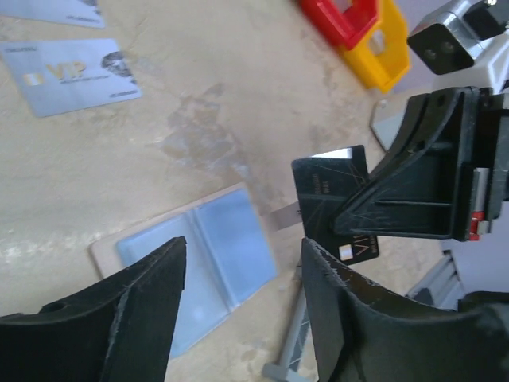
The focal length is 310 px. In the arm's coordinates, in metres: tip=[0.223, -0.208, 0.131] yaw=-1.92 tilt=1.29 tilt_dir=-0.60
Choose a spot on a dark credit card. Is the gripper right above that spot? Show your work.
Dark credit card: at (328, 178)
Going straight down, the gripper lands at: (143, 268)
Offset right in the picture: about 0.076 m
Offset up in the picture: about 0.057 m
Picture right, in the arm's axes = (cos(yaw), sin(yaw)) = (cos(-1.92), sin(-1.92)) = (-0.342, -0.940)
Picture up, in the arm's axes = (-sin(yaw), cos(yaw)) = (0.940, -0.342)
Move = offset right * picture right + offset up * picture up = 0.076 * (-0.342, -0.940) + 0.057 * (0.940, -0.342) = (0.028, -0.091) m
New position = tip + move = (0.223, -0.208) + (0.028, -0.091) = (0.251, -0.299) m
Distance to move = sqrt(0.028^2 + (-0.091)^2) = 0.095 m
Lined up (within 0.02 m)? 0.095 >= 0.02, so no
